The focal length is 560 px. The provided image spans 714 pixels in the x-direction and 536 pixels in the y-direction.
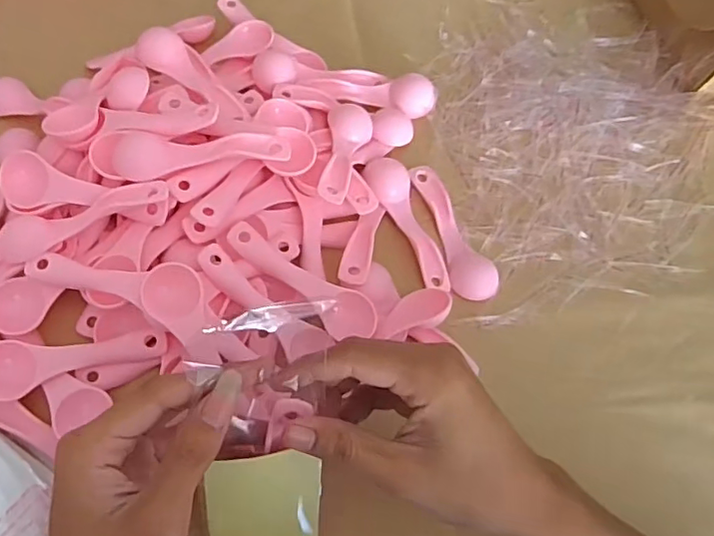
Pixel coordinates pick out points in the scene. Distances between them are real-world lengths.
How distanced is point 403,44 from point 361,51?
0.038 meters

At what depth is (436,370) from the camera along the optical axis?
25.5cm

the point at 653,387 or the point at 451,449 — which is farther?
the point at 653,387

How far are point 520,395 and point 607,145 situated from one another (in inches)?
8.79

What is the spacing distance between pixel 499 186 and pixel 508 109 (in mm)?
75

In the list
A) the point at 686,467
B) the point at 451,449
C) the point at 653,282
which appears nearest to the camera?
the point at 451,449

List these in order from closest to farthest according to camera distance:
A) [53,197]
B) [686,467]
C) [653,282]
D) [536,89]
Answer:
[53,197]
[686,467]
[653,282]
[536,89]

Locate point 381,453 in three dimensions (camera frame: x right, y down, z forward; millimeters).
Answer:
(10, 86, 252)

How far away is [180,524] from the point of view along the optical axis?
214 mm

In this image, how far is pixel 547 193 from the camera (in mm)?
458

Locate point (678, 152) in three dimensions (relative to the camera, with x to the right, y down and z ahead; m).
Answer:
(0.255, -0.090, 0.500)

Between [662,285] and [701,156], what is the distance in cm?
13.6

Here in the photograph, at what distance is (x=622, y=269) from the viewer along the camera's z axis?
43.8 cm

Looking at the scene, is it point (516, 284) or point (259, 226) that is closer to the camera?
point (259, 226)

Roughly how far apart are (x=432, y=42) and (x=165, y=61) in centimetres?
23.7

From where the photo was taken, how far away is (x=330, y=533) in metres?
0.327

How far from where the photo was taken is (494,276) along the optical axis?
0.415 metres

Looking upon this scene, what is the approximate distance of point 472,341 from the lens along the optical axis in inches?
15.43

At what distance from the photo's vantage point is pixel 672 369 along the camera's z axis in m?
0.409

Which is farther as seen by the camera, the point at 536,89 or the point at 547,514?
the point at 536,89

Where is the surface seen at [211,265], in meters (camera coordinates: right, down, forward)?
(-0.093, -0.001, 0.344)

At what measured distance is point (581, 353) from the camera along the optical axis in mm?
403

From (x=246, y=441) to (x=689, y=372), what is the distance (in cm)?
31.5
